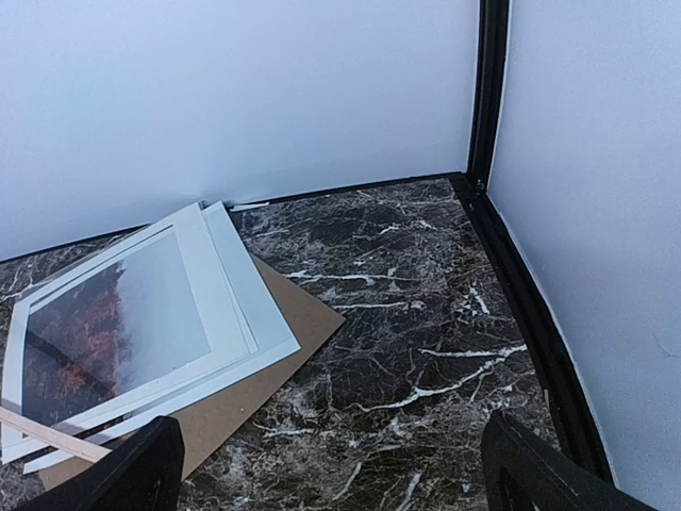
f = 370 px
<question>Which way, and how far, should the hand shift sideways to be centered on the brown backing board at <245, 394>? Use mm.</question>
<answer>Around 89 mm left.</answer>
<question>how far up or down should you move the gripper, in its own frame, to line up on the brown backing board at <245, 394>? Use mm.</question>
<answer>You'd move 190 mm down.</answer>
